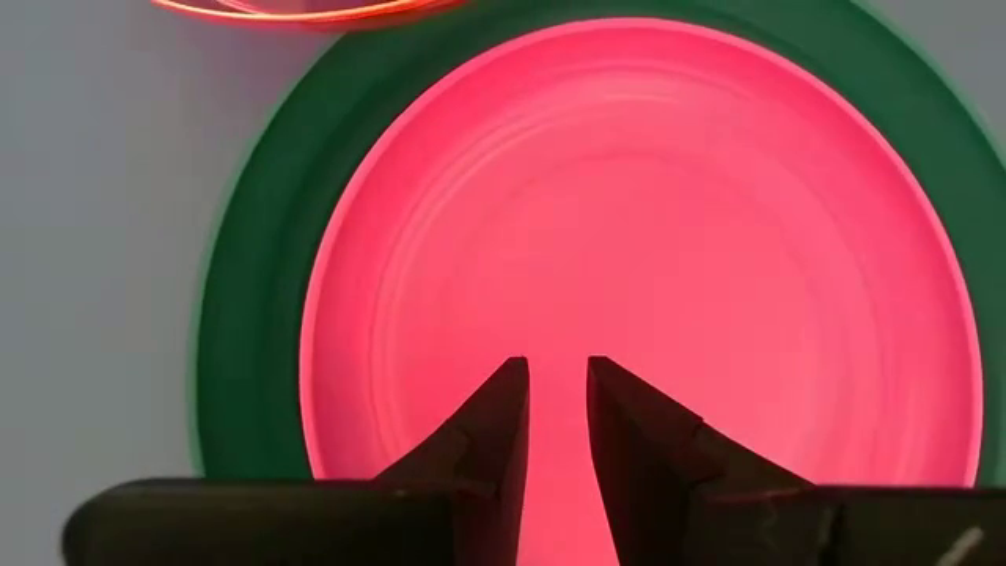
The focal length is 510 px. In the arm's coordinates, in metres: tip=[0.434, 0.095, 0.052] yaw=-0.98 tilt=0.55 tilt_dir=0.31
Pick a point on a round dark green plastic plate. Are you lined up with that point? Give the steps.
Round dark green plastic plate: pixel (382, 65)
Spot straight below the gripper: (512, 378)
Error right in the image ≈ -0.041 m
Error up in the image ≈ 0.084 m
Image right, in the arm's axes = (cos(yaw), sin(yaw)) = (cos(-0.98), sin(-0.98)) = (0.557, -0.830)
Image up, in the arm's axes = (-sin(yaw), cos(yaw)) = (0.830, 0.557)
Move = error right × image right + error up × image up = -0.041 × (0.557, -0.830) + 0.084 × (0.830, 0.557) = (0.047, 0.081) m
Target = tip + move = (0.434, 0.095) + (0.047, 0.081) = (0.481, 0.176) m
Length of the move = √(0.047² + 0.081²) = 0.094 m
Lined up (within 0.02 m)? 0.094 ≥ 0.02, so no
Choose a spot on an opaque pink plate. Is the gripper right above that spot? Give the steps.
Opaque pink plate: pixel (631, 198)
Spot straight below the gripper: (512, 378)
Error right in the image ≈ 0.032 m
Error up in the image ≈ 0.053 m
Image right, in the arm's axes = (cos(yaw), sin(yaw)) = (cos(-0.98), sin(-0.98)) = (0.557, -0.830)
Image up, in the arm's axes = (-sin(yaw), cos(yaw)) = (0.830, 0.557)
Move = error right × image right + error up × image up = 0.032 × (0.557, -0.830) + 0.053 × (0.830, 0.557) = (0.062, 0.003) m
Target = tip + move = (0.434, 0.095) + (0.062, 0.003) = (0.496, 0.098) m
Length of the move = √(0.062² + 0.003²) = 0.062 m
Lined up (within 0.02 m)? 0.062 ≥ 0.02, so no
